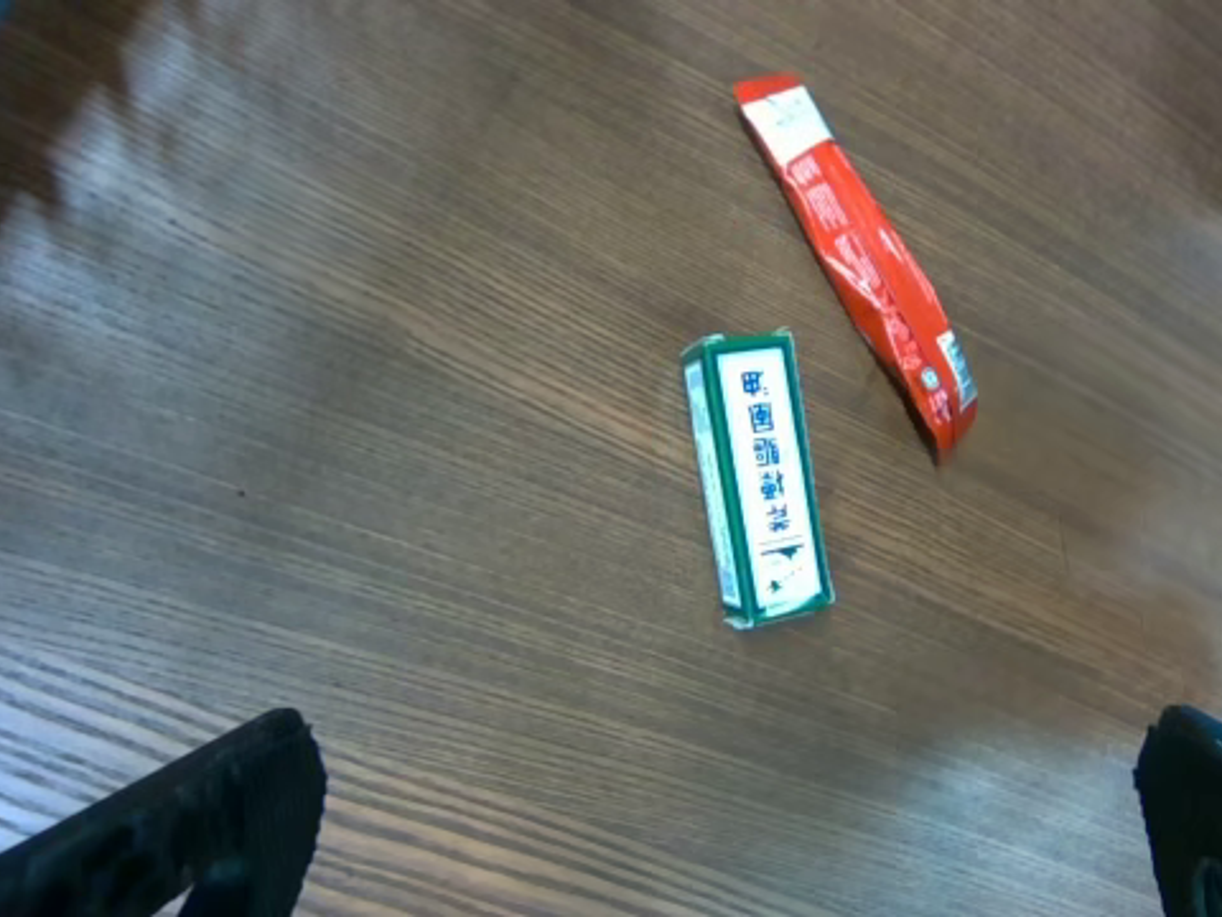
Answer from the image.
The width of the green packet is 1.4 in.
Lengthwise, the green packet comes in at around 3.7 in.
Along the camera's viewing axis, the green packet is 10.7 in out.
